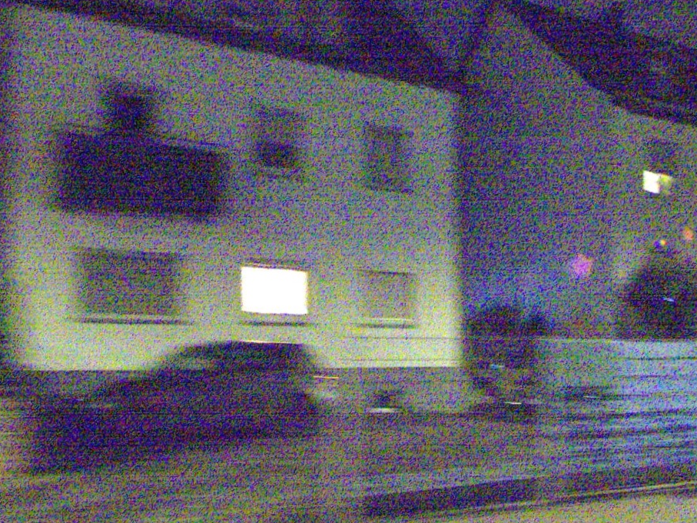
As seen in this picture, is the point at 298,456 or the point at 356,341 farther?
the point at 356,341

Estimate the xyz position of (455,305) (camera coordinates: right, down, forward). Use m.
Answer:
(2.43, 0.99, 17.29)

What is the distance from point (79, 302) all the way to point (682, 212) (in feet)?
53.8

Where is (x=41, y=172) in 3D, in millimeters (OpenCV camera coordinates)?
(-5312, -1458, 13148)

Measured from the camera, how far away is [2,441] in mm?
7919

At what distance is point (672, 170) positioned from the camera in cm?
2145

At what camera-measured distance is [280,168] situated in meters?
15.4

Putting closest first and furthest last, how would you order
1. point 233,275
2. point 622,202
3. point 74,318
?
point 74,318 < point 233,275 < point 622,202

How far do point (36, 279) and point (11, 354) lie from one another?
16.0 ft

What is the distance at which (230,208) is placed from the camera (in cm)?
1482

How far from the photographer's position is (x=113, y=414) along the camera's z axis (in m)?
10.5

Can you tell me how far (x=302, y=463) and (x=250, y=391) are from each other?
300 cm

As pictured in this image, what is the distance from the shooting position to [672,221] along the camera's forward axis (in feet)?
69.8

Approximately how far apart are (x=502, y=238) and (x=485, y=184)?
192 cm

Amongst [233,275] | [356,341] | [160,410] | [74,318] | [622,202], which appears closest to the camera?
[160,410]

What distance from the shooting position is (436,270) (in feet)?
56.1

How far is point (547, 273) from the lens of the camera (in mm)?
21839

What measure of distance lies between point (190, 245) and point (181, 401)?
4.16 m

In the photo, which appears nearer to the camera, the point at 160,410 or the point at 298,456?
the point at 298,456

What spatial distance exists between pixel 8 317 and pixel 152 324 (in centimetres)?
531

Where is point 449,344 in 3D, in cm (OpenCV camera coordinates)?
(226, 183, 1706)

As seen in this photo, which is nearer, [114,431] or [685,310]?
[114,431]

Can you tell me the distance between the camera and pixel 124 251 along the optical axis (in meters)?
13.7
